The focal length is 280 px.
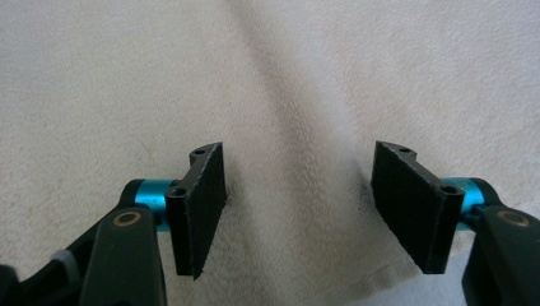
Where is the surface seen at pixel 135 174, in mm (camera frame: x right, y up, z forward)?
(-69, -11, 141)

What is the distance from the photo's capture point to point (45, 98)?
15.7 centimetres

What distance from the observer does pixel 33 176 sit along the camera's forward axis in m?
0.143

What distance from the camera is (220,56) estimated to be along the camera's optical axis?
162 mm

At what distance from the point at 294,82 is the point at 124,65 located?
10.1 cm

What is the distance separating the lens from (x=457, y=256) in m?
0.120

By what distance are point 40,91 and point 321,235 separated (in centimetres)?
17.6

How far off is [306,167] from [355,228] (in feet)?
0.120

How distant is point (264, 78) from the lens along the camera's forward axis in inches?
6.06

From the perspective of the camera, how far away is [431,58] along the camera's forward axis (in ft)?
0.494

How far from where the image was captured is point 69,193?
0.139 m

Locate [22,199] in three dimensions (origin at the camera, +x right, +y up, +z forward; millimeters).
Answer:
(-125, -24, 139)

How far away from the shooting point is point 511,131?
135 millimetres

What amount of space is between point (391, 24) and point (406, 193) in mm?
118

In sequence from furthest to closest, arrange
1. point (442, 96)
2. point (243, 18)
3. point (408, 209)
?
point (243, 18), point (442, 96), point (408, 209)

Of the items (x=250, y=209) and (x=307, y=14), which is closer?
(x=250, y=209)

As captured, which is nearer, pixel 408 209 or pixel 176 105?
pixel 408 209

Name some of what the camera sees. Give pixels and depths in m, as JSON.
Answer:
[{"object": "towel", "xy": [287, 82], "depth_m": 0.150}]
